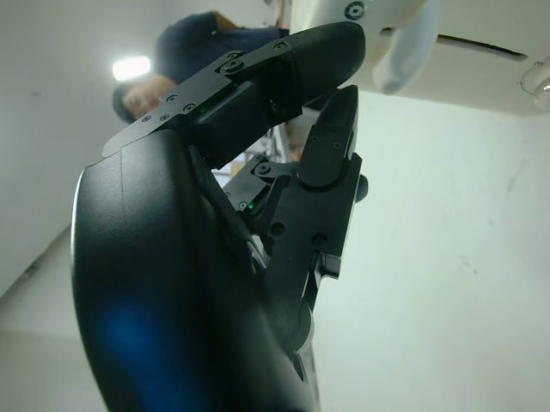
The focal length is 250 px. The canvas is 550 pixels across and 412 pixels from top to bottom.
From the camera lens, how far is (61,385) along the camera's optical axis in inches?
95.69

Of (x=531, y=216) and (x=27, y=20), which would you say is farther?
(x=27, y=20)

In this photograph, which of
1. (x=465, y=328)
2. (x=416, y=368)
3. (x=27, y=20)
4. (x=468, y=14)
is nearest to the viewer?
(x=468, y=14)

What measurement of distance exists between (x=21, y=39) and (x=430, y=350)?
404.8 cm

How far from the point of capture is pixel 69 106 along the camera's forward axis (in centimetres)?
287.4

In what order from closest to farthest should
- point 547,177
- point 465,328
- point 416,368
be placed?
point 547,177 → point 465,328 → point 416,368

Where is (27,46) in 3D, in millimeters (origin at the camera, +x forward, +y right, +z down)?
(2599, -2550, -1614)

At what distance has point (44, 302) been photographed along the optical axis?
2993 mm

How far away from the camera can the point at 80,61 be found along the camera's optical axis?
9.353ft

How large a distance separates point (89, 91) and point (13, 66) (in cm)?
71.0

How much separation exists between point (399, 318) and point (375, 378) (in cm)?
11.2

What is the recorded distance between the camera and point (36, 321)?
2.89 meters

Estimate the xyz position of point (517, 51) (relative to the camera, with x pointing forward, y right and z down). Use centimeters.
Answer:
(10.0, 10.1, -6.0)

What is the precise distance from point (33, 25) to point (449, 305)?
4.09 metres

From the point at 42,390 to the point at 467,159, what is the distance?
12.513 feet

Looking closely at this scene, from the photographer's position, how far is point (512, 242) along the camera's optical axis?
0.567ft

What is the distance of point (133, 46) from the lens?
10.335ft

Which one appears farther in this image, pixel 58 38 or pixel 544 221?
pixel 58 38

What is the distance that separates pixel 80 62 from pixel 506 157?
384.0 centimetres

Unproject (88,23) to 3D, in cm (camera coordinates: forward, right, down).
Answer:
(286.0, -205.9, -200.9)

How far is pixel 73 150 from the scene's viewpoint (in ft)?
9.71

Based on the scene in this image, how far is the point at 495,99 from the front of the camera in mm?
134

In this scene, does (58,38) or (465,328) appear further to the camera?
(58,38)
